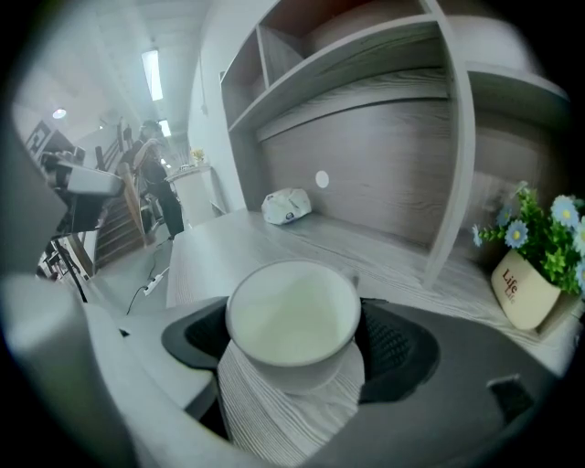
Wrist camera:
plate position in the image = plate not visible
pixel of the grey wood desk = column 248, row 251
farther one between the point at column 292, row 274 and the point at column 366, row 170 = the point at column 366, row 170
